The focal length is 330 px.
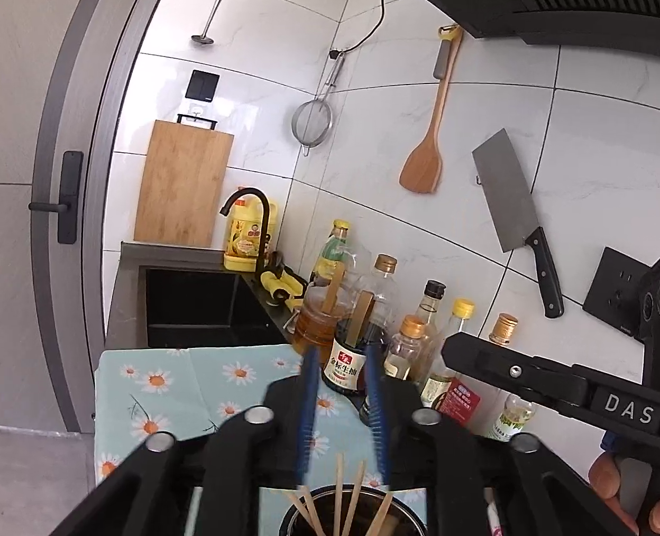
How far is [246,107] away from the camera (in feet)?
2.931

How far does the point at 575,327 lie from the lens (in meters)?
0.341

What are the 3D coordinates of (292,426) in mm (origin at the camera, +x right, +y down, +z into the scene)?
(-11, 43, 81)

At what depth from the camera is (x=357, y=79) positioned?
0.794m

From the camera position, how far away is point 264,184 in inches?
40.67

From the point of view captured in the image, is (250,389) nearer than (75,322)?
Yes

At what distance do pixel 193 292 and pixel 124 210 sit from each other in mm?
337

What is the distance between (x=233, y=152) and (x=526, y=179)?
32.45 inches

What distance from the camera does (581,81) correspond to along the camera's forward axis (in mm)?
314

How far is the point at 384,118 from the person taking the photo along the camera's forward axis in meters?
0.693

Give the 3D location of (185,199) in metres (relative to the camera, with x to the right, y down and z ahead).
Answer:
(-0.434, -0.207, 0.898)

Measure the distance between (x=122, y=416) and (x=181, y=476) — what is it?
0.423m

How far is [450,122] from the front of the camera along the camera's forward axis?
20.98 inches

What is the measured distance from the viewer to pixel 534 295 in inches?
15.68

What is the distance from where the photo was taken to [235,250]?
99.4 centimetres

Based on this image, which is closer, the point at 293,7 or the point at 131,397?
the point at 131,397

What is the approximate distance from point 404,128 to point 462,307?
1.329 ft

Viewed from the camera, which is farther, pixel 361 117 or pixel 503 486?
pixel 361 117

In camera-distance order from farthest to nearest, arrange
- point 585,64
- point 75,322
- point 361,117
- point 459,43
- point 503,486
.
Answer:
point 75,322 > point 361,117 > point 459,43 > point 585,64 > point 503,486

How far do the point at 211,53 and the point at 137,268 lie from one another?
2.178ft

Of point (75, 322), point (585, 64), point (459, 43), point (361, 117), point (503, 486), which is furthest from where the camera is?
point (75, 322)

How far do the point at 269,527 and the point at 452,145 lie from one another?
0.643m

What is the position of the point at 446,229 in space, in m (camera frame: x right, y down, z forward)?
(0.202, -0.068, 0.542)
